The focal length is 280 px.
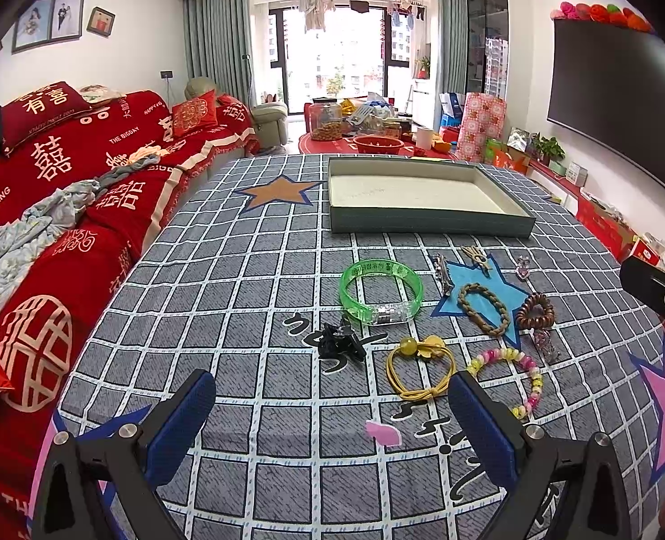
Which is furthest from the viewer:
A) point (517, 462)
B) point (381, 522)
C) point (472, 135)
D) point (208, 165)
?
point (472, 135)

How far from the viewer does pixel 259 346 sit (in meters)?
0.21

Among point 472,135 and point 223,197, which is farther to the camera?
point 472,135

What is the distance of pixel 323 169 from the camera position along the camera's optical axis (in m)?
0.53

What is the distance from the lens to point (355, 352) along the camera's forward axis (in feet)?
0.63

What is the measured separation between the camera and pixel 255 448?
142mm

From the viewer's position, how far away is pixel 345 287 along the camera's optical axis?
0.25m

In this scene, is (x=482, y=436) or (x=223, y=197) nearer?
(x=482, y=436)

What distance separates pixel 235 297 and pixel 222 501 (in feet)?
0.59

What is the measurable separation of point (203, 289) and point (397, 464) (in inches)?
9.24

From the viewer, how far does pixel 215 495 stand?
114 mm

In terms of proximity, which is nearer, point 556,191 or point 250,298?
point 250,298

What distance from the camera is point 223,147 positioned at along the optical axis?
1641 mm

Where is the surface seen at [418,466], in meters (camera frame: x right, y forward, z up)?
(0.052, 0.130, -0.116)

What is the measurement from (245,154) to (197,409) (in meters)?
2.53

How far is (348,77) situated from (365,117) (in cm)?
362.1

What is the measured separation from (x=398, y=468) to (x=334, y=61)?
5103 mm

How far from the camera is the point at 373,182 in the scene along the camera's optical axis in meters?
0.46

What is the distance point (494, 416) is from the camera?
0.07 metres

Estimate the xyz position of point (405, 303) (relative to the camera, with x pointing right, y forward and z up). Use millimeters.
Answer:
(62, 231, -28)

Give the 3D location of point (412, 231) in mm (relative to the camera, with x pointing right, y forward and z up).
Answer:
(98, 330, 48)

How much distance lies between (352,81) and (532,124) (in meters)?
3.12

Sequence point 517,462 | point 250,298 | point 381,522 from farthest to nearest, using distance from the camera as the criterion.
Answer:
point 250,298, point 381,522, point 517,462
